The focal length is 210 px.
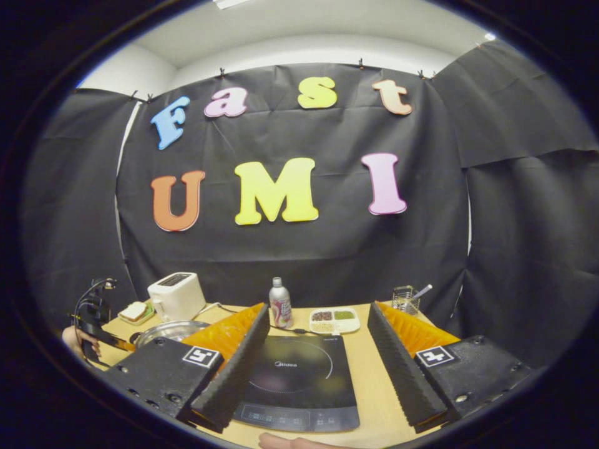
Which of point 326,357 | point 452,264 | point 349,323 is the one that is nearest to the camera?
point 326,357

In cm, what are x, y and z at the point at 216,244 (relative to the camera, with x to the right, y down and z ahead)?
(-37.3, 9.8, 84.5)

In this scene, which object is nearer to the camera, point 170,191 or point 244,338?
point 244,338

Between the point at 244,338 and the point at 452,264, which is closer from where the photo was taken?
the point at 244,338

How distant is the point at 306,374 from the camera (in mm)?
303

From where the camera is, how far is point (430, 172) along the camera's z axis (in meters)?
0.772

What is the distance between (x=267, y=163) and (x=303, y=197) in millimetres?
242

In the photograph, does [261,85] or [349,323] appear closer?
[349,323]

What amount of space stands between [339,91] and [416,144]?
0.520m

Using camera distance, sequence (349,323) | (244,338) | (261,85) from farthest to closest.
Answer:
(261,85)
(349,323)
(244,338)

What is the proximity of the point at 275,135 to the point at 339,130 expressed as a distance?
11.78 inches

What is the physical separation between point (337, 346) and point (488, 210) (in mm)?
869

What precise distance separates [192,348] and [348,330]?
566mm

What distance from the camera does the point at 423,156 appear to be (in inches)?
30.74

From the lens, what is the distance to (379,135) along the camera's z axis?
817mm

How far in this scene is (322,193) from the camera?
0.835m

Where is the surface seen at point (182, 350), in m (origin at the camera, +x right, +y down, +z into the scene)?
(-0.060, 0.068, 0.065)

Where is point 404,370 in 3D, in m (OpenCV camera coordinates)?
(0.047, 0.078, 0.059)

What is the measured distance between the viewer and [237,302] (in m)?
0.846

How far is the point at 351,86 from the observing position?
827 mm

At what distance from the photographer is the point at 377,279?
2.656 ft

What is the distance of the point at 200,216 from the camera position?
84.5 cm

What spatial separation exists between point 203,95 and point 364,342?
1.527 meters
